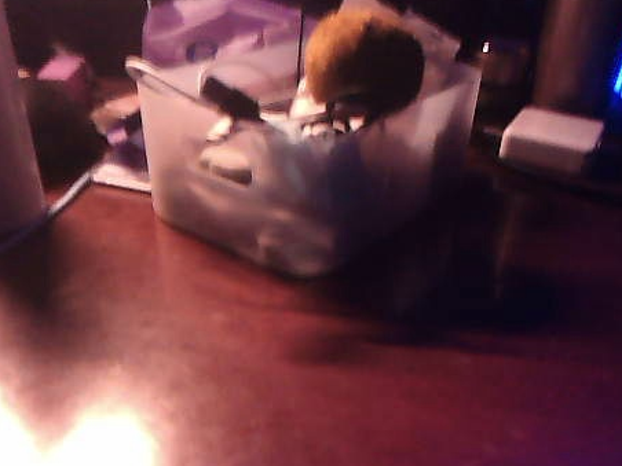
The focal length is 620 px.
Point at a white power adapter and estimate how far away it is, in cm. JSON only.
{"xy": [549, 140], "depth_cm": 53.0}
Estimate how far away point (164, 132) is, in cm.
37.7
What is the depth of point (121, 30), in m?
0.657
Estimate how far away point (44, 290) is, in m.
0.346
